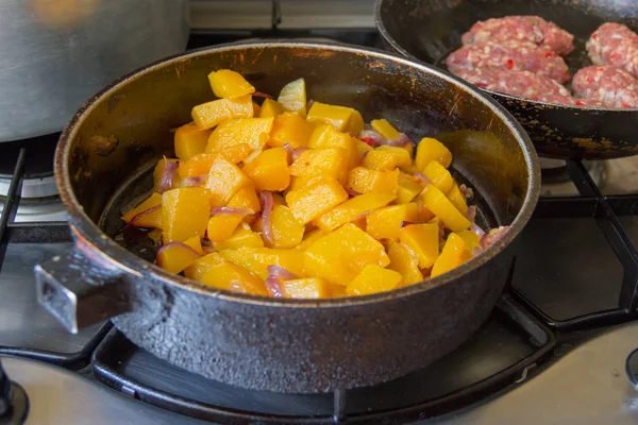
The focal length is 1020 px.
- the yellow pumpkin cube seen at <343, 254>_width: 3 cm
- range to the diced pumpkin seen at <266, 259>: 56 cm
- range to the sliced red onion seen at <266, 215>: 61 cm
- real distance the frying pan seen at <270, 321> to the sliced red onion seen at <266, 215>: 14 cm
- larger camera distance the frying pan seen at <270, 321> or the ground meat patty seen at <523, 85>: The ground meat patty
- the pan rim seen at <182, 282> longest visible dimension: 24 cm
